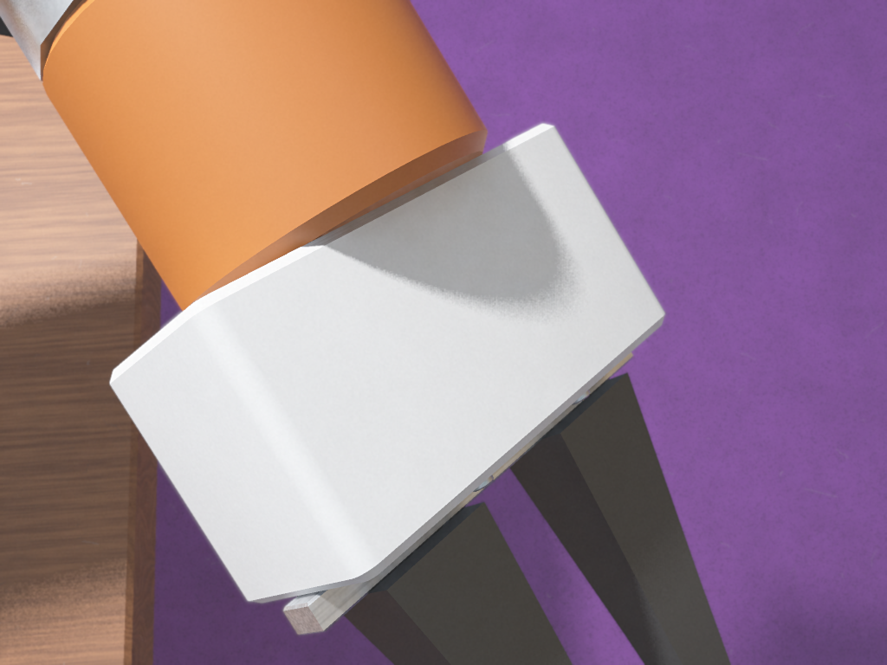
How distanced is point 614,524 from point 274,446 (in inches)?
3.47

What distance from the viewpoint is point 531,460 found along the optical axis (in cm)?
21.5

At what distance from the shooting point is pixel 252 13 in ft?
0.537

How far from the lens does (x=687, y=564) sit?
222 millimetres

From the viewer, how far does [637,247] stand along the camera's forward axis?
3.467 ft

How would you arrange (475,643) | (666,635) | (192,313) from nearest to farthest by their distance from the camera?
(192,313), (475,643), (666,635)

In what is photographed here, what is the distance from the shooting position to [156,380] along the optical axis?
0.170 meters

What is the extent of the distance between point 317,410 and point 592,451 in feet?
0.250

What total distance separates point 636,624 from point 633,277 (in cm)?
7.8

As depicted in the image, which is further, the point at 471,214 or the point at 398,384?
the point at 471,214

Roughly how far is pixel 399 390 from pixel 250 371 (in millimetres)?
28

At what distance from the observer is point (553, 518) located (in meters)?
0.219

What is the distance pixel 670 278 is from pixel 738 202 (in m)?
0.123

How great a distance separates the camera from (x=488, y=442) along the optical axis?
177 millimetres

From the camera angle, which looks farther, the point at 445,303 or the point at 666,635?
the point at 666,635

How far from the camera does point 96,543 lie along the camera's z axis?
1.068 feet

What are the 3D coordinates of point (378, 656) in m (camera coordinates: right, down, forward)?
(-0.061, 0.307, 0.916)

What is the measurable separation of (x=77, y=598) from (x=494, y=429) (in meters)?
0.205

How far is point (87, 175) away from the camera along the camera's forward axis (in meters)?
0.370

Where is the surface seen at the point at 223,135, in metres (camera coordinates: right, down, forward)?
(-0.038, -0.034, 0.165)

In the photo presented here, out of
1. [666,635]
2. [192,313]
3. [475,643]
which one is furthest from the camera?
[666,635]

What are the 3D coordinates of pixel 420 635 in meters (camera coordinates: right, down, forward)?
(-0.004, 0.054, 0.173)
